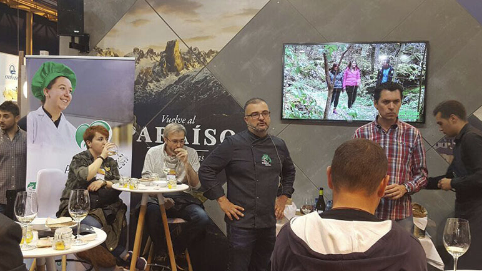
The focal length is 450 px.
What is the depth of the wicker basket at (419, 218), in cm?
368.6
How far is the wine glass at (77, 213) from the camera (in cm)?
262.3
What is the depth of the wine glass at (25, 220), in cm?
245.1
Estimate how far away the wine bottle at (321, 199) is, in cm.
416.0
